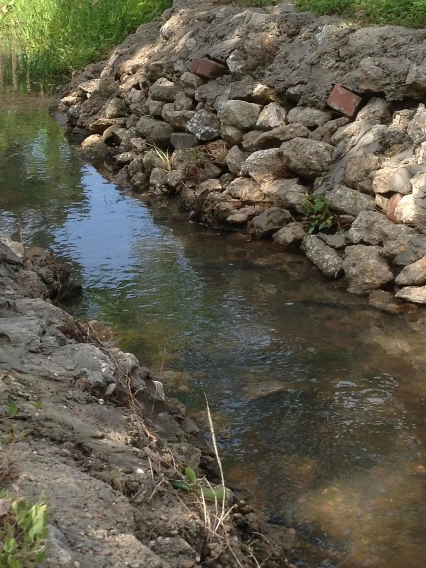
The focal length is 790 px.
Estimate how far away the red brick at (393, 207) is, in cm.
660.5
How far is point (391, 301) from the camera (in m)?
6.21
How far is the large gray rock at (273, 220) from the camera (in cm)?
743.8
